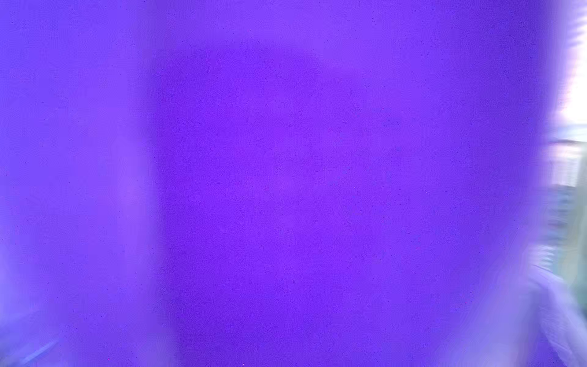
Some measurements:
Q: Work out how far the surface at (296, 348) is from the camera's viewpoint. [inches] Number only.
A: 2.1
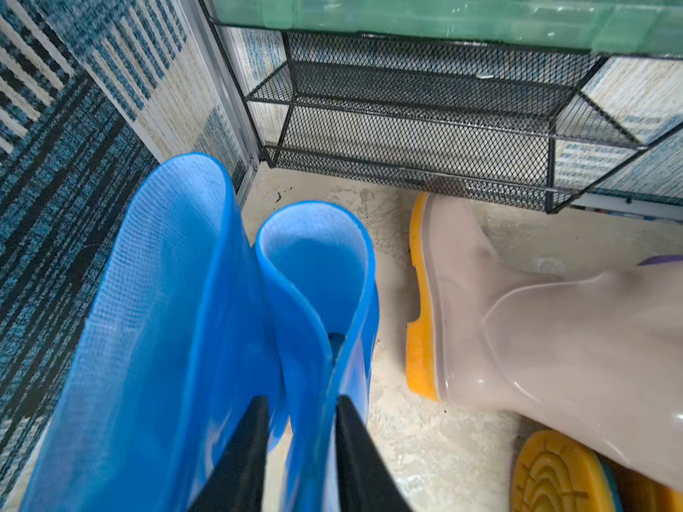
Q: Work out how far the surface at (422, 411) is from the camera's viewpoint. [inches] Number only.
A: 12.8
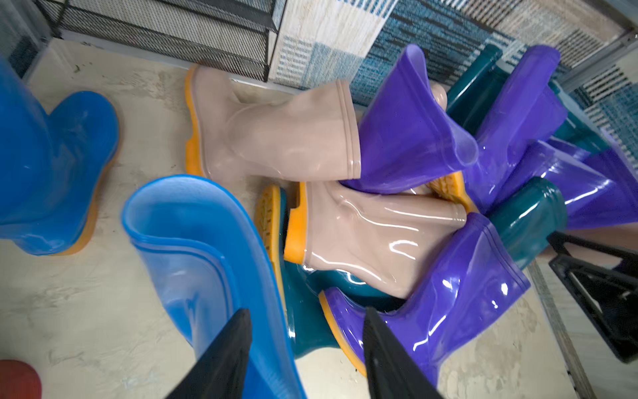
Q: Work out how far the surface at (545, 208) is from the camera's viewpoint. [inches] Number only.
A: 14.0
